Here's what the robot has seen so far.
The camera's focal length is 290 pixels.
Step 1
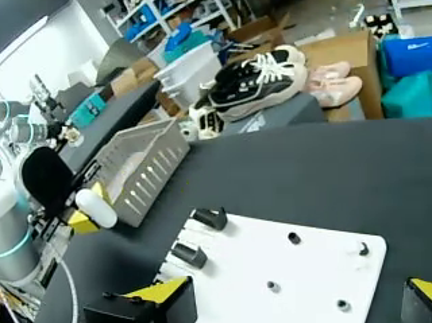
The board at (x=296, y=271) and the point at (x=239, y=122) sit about 0.636 meters from each other.
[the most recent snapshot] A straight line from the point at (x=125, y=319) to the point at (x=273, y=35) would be 2.821 meters long.
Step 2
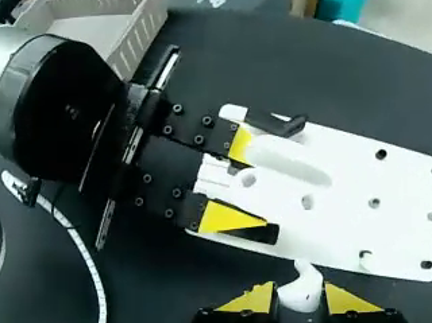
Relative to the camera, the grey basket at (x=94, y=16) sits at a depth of 0.484 meters.
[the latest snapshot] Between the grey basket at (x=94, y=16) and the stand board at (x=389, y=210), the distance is 0.606 meters.
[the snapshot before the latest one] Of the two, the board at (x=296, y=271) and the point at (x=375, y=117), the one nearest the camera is the board at (x=296, y=271).
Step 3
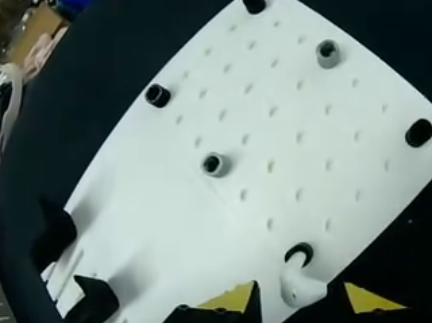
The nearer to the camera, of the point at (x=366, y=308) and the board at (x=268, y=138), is the point at (x=366, y=308).
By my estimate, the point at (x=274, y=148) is 0.139 meters from the camera.
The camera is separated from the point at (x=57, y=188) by 0.226 meters.
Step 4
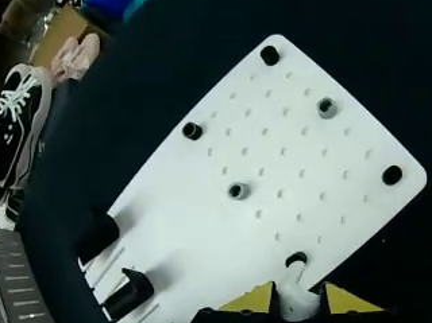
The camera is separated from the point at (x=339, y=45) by 0.187 meters.
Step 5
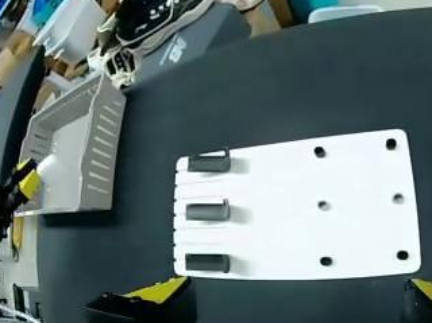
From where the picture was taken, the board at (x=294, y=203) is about 0.304 meters away.
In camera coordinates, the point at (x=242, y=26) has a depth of 0.725 meters.
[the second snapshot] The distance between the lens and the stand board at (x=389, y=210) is 0.273 meters.
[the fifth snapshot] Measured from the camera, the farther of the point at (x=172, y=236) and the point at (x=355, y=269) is the point at (x=172, y=236).
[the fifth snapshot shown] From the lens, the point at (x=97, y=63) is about 0.977 meters away.
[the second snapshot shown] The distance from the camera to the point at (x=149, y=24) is 0.392 meters.
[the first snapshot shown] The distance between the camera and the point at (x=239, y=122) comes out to 0.864 meters.
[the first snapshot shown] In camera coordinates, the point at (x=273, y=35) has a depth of 2.534 meters.
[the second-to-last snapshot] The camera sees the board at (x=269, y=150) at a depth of 0.191 meters.
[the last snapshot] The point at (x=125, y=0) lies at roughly 0.714 meters from the camera.
